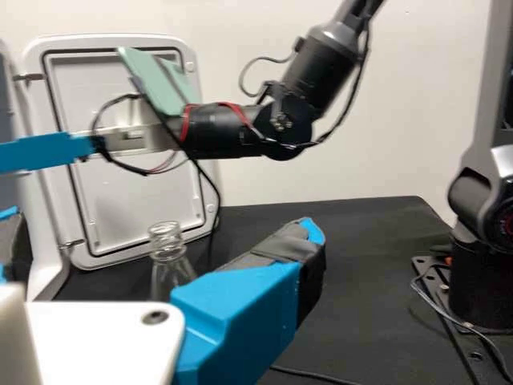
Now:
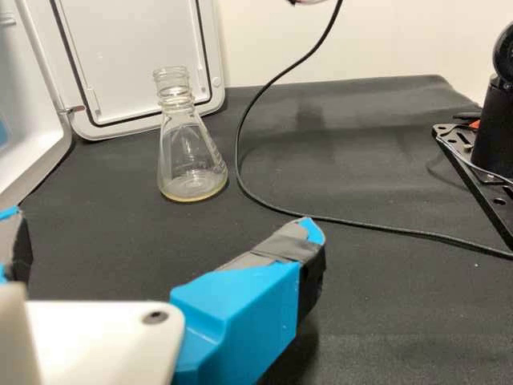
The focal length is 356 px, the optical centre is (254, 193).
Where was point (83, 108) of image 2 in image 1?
[83, 241]
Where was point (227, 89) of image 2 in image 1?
[221, 209]
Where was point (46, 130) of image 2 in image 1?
[47, 263]
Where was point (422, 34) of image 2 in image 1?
[397, 161]
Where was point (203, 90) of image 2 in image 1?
[197, 216]
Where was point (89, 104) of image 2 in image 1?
[89, 237]
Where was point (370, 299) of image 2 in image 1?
out of view
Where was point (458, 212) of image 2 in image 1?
[439, 366]
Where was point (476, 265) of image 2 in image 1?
out of view
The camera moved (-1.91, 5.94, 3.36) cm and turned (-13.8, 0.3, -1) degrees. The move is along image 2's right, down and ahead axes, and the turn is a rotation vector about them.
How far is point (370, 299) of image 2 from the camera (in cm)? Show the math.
Same point in image 1: out of view, so can't triangulate
Estimated depth ≈ 24.7 cm
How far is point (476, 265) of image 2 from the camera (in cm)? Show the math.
Same point in image 1: out of view, so can't triangulate
Estimated depth ≈ 26.6 cm
